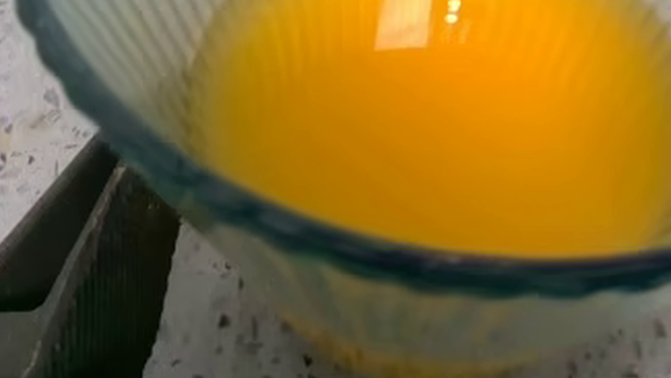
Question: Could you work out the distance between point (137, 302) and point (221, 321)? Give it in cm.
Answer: 5.6 cm.

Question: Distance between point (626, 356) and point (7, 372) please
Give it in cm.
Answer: 11.9 cm.

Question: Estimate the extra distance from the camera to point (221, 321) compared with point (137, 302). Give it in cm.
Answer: 5.4 cm.

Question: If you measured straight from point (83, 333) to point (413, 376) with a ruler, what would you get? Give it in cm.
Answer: 7.9 cm.

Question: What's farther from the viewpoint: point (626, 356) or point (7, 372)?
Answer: Point (626, 356).

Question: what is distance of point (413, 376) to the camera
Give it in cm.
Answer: 14.2 cm.

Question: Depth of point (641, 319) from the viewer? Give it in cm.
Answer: 14.4 cm.

